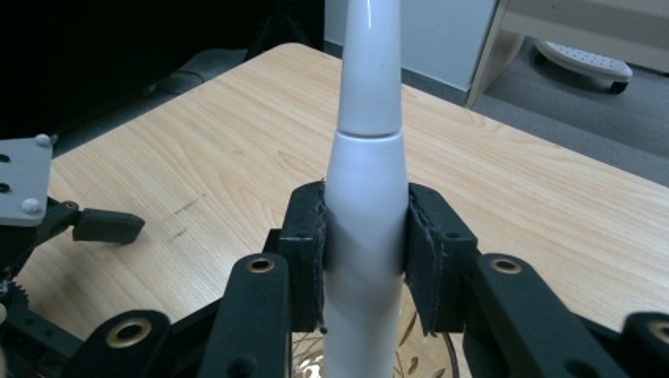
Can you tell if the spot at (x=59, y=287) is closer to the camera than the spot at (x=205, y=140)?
yes
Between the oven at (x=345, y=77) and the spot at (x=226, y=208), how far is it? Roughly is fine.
oven not found
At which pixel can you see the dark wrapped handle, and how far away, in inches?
no dark wrapped handle in this image
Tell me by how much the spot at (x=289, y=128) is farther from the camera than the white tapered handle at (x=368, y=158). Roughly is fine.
11 inches
